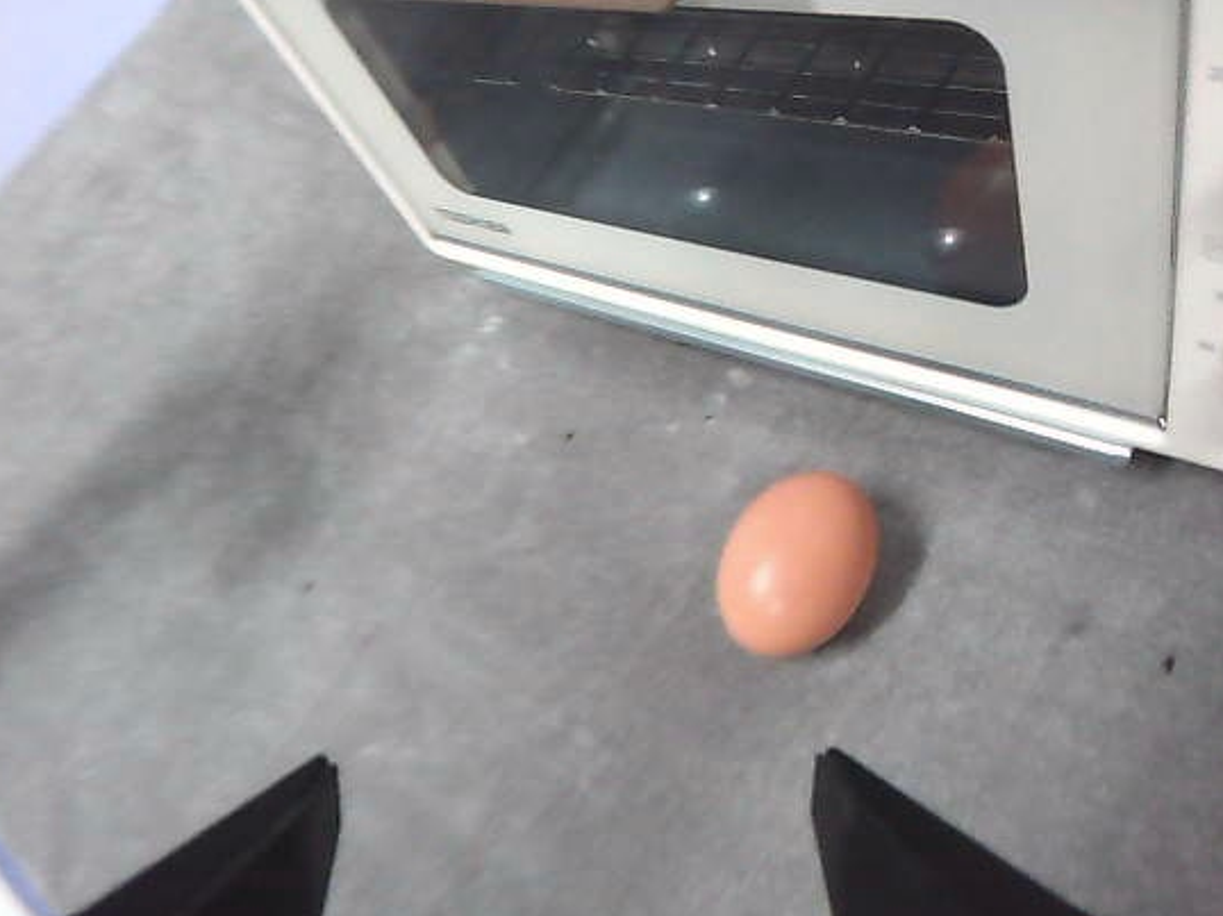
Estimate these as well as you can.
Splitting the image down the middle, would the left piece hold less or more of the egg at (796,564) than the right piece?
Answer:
less
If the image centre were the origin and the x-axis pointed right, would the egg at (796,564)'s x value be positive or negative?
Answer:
positive
